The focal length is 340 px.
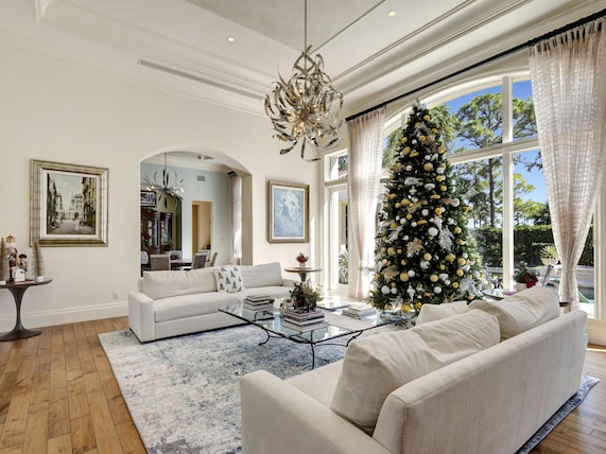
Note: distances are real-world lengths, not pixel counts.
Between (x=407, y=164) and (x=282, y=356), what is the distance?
9.78 feet

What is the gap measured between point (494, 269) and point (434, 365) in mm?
4011

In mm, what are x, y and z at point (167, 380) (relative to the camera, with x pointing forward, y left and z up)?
(2906, 1184, -1334)

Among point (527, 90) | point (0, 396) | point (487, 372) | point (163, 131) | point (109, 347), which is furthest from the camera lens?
point (163, 131)

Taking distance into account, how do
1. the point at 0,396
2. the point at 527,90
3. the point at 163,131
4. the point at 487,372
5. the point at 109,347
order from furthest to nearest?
the point at 163,131 > the point at 527,90 > the point at 109,347 > the point at 0,396 > the point at 487,372

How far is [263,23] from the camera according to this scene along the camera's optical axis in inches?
171

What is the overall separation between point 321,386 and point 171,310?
2.80 metres

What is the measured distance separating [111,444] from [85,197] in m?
4.00

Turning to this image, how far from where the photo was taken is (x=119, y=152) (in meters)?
5.29

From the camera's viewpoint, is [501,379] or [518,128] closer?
[501,379]

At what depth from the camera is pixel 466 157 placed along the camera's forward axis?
5144 millimetres

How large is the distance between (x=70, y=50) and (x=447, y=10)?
5083 millimetres

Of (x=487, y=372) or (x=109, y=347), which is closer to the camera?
(x=487, y=372)

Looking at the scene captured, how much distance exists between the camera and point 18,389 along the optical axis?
8.98ft

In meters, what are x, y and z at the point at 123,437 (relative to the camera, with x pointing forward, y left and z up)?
(2.11, 1.14, -1.34)

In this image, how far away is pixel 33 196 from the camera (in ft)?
15.0

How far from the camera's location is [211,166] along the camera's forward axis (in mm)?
10232

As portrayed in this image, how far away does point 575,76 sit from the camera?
386cm

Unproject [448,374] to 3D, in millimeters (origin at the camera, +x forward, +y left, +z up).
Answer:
(1302, -553, -564)

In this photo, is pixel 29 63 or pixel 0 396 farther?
pixel 29 63

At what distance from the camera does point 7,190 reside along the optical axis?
441 cm

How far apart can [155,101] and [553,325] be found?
599cm

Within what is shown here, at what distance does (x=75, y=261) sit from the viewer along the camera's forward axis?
16.0 feet
